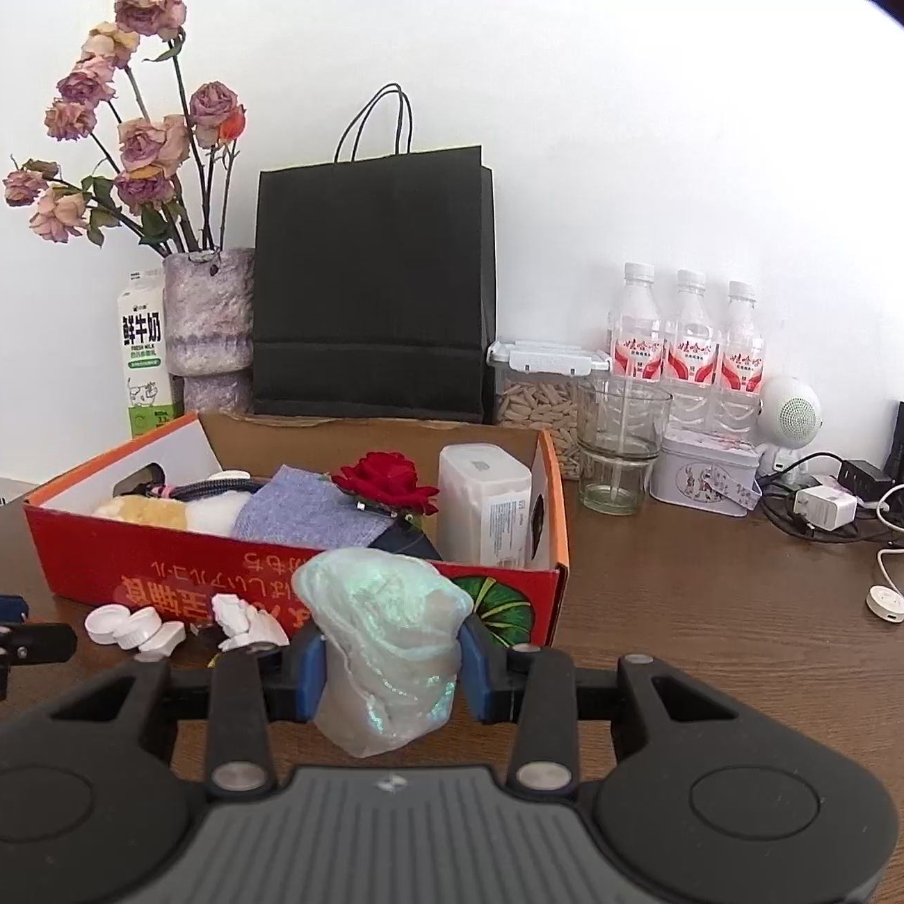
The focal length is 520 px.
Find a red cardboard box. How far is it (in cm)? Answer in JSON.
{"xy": [93, 560], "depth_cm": 27.5}
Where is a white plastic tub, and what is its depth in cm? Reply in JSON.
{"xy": [707, 472], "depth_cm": 42.2}
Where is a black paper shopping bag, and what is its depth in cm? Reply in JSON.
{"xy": [375, 293], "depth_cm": 48.7}
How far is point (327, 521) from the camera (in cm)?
30.7
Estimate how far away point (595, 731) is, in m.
0.21
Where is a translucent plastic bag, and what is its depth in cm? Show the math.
Pixel: (391, 616)
Edges: (375, 549), (406, 743)
Size in pixels = √((406 − 375)² + (743 − 549)²) = 196 px
True size ≈ 5.3 cm
Distance = focal length × true size / size in pixels = 520 × 5.3 / 196 = 14.1 cm
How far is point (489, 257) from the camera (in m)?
0.48
